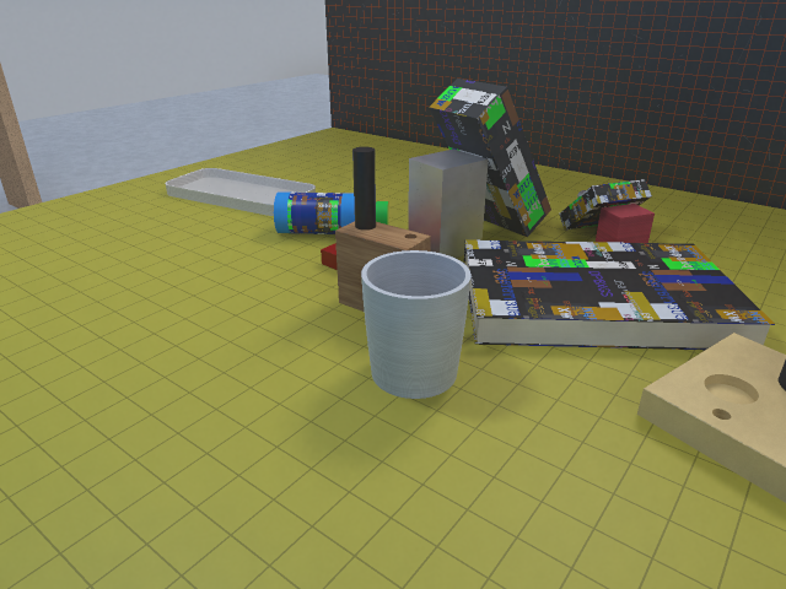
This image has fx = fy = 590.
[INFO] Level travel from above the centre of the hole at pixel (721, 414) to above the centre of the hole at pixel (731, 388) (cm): 3.1 cm
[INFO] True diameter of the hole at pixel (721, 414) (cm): 1.0 cm
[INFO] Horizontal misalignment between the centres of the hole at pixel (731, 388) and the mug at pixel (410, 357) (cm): 20.8 cm
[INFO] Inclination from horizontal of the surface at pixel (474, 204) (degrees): 90 deg
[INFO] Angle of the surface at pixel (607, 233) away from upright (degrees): 0 deg
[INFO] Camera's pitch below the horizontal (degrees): 28 deg
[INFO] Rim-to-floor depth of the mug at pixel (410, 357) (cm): 7.6 cm
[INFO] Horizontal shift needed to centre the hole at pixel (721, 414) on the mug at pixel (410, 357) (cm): 19.8 cm
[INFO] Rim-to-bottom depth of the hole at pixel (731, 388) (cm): 0.8 cm
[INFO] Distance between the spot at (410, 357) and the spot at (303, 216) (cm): 30.2 cm
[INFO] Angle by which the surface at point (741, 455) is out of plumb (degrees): 0 deg
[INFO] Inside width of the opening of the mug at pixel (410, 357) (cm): 6.6 cm
